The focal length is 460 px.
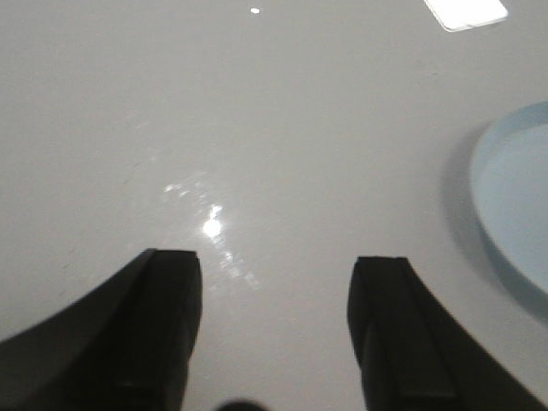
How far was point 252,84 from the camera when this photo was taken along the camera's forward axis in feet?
1.400

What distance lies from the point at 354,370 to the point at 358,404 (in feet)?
0.062

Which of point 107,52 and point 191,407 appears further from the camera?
point 107,52

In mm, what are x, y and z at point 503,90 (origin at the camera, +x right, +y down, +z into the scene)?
(200, -100, 400)

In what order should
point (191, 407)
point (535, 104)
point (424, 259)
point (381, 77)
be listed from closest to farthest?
point (191, 407), point (424, 259), point (535, 104), point (381, 77)

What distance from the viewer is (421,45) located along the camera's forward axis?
435 millimetres

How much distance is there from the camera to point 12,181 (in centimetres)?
38.9

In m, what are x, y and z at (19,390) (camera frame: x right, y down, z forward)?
(-0.034, 0.025, 0.064)

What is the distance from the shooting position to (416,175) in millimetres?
362

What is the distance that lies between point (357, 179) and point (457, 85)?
135mm

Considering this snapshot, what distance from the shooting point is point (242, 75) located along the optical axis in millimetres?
434

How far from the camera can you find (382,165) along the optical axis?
37.0 centimetres

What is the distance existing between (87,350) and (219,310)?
0.817ft

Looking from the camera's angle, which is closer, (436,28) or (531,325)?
(531,325)

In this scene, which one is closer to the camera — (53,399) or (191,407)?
(53,399)

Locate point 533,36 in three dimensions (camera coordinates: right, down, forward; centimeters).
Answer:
(24.4, -15.9, 43.1)

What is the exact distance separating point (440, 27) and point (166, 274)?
432mm

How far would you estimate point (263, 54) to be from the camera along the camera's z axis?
0.446m

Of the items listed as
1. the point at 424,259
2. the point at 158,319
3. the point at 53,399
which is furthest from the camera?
the point at 424,259

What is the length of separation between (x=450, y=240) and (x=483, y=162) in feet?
0.233

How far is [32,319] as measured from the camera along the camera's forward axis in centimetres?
32.6

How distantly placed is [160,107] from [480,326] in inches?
12.25

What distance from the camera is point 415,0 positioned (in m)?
0.470
